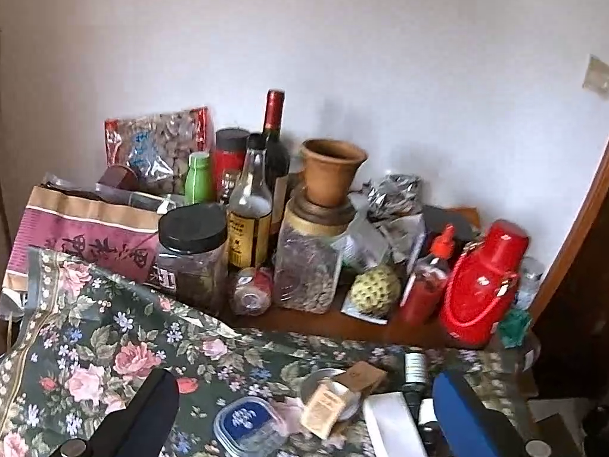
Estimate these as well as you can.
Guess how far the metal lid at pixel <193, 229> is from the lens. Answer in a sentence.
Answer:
The camera is separated from the metal lid at pixel <193, 229> by 433mm.
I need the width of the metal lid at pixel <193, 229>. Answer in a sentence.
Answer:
Width-wise, the metal lid at pixel <193, 229> comes in at 85mm.
